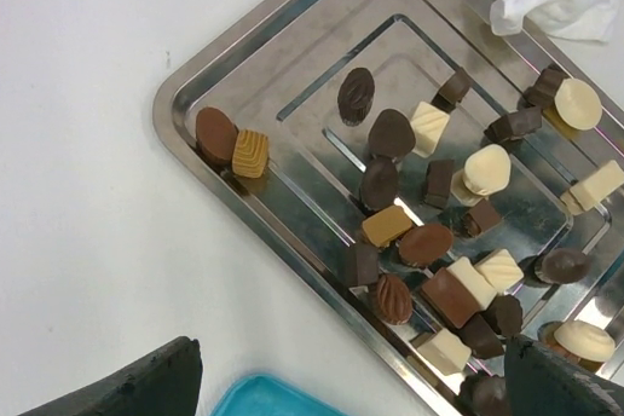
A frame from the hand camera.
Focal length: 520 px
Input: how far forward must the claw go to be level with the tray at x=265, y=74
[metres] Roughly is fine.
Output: approx. 0.26 metres
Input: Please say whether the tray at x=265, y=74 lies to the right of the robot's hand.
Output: no
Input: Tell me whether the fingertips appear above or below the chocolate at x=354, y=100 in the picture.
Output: below
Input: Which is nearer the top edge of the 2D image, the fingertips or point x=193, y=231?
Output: point x=193, y=231
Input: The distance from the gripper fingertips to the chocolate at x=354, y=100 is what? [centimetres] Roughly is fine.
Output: approx. 25 centimetres
